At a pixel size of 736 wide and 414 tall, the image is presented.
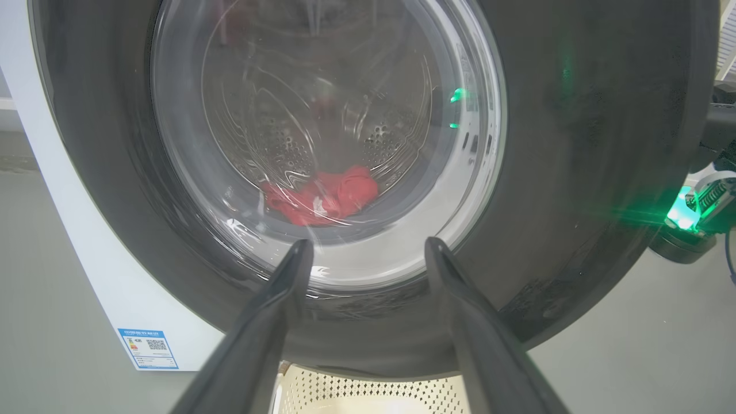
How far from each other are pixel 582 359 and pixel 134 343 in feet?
3.06

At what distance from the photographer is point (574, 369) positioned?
0.63 m

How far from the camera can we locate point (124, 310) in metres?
0.39

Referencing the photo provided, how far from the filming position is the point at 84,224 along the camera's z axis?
1.037ft

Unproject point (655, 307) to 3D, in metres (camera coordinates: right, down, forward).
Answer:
(0.920, 0.276, 0.858)

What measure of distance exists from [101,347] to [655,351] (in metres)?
1.30

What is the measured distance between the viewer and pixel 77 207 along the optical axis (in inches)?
12.00

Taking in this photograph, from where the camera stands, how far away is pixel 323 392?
486 millimetres

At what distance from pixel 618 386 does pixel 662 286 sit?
2.075 ft

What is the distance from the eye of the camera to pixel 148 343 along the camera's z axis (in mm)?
435

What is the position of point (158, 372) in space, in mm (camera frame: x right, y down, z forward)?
(-387, 277, 495)

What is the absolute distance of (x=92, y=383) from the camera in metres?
0.46

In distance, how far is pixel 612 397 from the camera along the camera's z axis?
581 mm

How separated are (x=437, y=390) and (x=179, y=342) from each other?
43.6 cm

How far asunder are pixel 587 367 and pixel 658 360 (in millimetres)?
233

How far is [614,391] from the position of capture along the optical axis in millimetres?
593

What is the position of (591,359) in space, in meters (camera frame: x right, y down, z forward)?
(0.542, 0.336, 0.662)

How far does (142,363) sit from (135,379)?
2.13 inches
